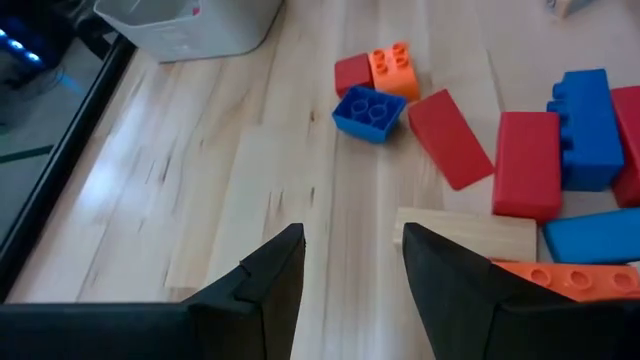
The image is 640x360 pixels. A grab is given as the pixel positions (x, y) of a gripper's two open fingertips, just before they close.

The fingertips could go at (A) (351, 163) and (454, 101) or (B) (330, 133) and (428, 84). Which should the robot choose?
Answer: B

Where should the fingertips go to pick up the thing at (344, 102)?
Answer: [[328, 111], [432, 92]]

